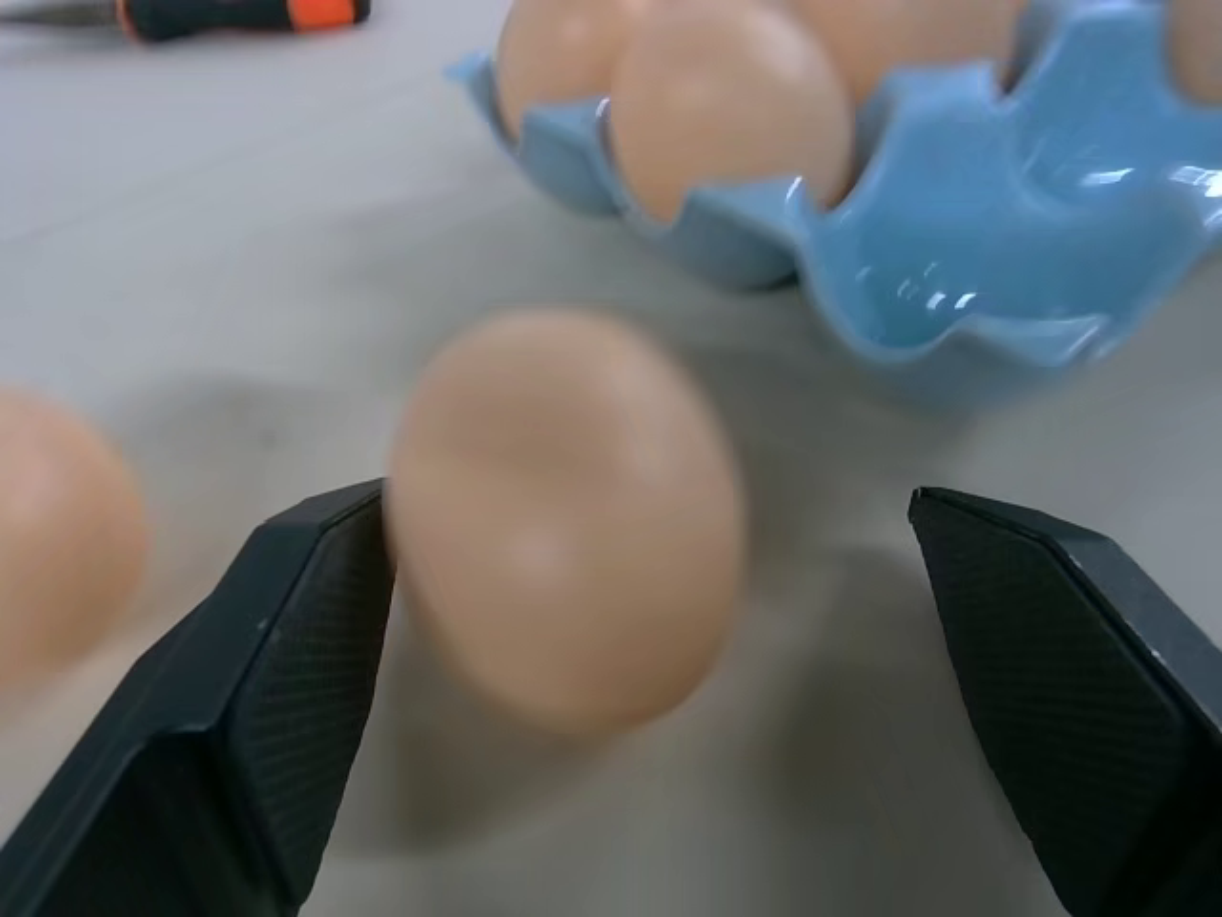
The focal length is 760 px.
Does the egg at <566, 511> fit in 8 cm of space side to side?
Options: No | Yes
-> Yes
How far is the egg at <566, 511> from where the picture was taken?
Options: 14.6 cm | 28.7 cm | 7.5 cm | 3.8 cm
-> 7.5 cm
